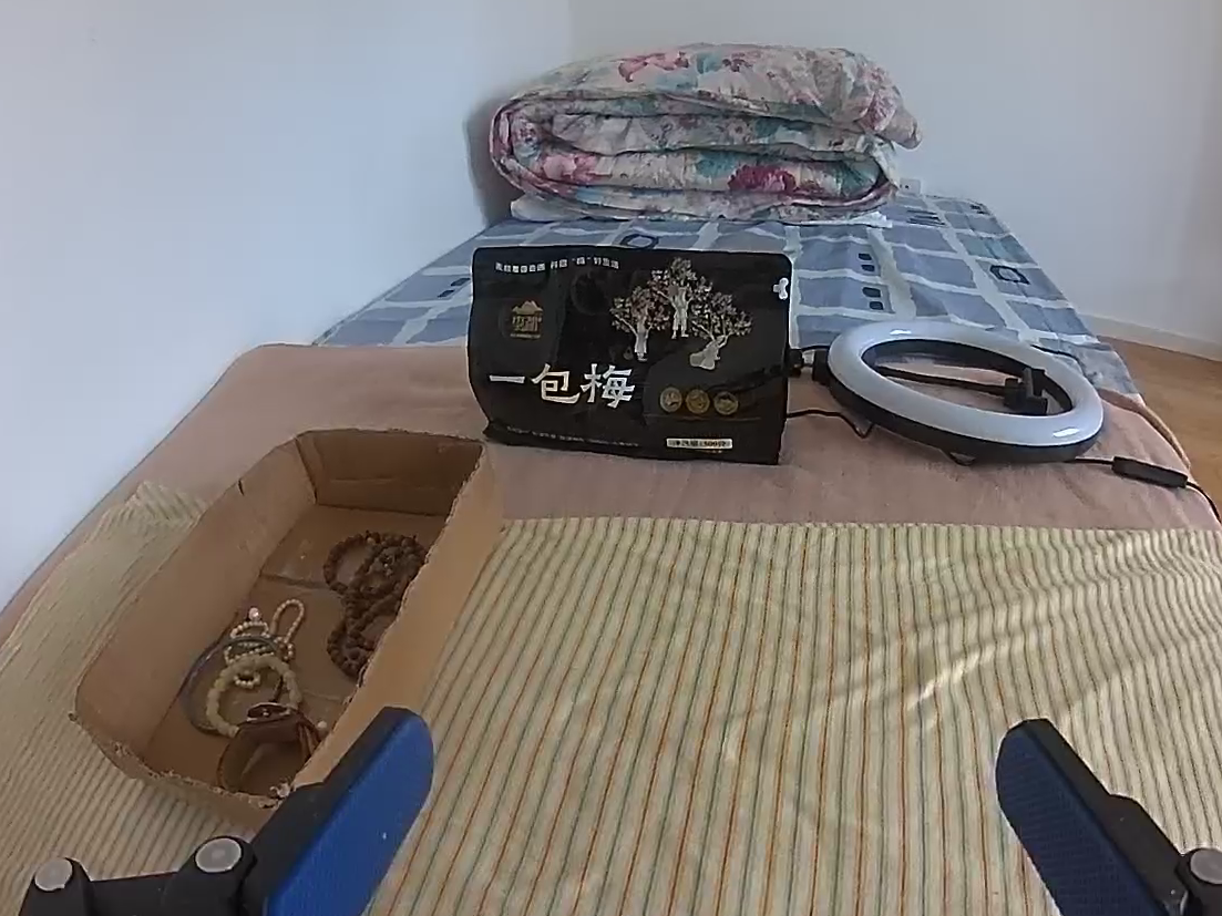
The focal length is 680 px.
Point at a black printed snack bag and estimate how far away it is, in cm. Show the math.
Pixel: (595, 347)
Edge pixels: (624, 453), (632, 248)
Size in the image = √((632 - 624)² + (453 - 248)²) = 205 px
Actual size ≈ 14.8 cm
Distance from the camera = focal length × actual size / size in the image = 680 × 14.8 / 205 = 49.1 cm
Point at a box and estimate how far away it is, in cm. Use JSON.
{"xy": [263, 542], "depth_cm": 39.1}
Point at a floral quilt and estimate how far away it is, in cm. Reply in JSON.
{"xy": [694, 132], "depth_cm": 104.7}
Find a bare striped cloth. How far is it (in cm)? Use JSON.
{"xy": [712, 907], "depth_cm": 24.3}
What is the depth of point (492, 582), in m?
0.39
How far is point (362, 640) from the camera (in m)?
0.33
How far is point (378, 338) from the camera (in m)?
0.75
